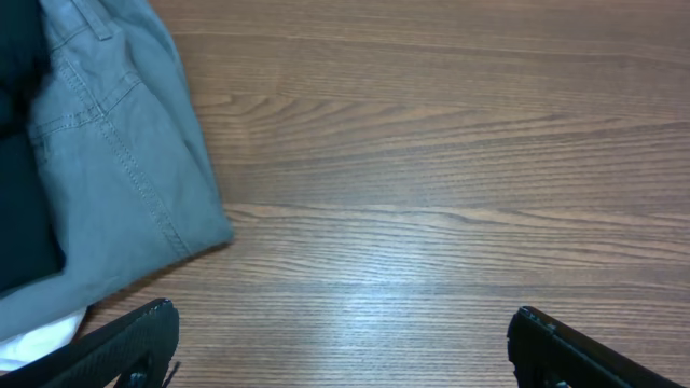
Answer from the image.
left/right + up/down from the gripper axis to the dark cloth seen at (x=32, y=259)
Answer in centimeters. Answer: 19.4 cm left, 5.8 cm down.
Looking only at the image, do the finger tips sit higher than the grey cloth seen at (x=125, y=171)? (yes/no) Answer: No.
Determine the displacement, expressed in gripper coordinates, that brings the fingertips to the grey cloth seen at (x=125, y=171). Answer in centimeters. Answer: 16.0 cm left, 2.4 cm down, 16.4 cm forward.
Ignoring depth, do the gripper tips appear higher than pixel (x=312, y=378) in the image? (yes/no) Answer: Yes.
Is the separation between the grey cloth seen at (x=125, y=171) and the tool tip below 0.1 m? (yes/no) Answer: No
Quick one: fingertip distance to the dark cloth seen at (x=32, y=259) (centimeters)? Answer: 22.8 cm.
